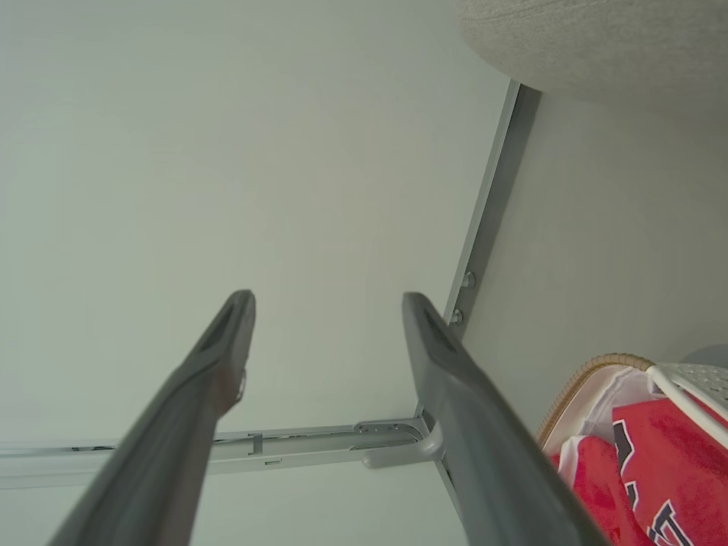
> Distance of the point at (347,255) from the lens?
28.0 in
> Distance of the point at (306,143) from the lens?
23.5 in
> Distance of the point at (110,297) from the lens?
24.6 in
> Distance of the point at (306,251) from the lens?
27.0 in
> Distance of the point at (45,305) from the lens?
23.5 in
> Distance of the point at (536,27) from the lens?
9.4 in
